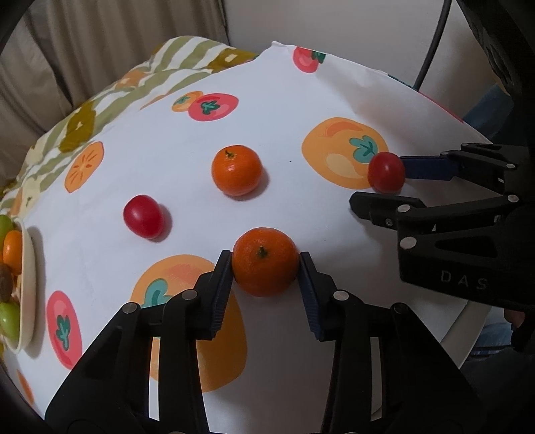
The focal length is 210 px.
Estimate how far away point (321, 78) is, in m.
0.226
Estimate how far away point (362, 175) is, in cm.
15.8
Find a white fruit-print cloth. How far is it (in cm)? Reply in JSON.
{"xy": [294, 350], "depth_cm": 9.9}
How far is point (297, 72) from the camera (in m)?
0.245
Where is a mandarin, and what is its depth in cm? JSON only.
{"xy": [265, 261], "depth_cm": 9.8}
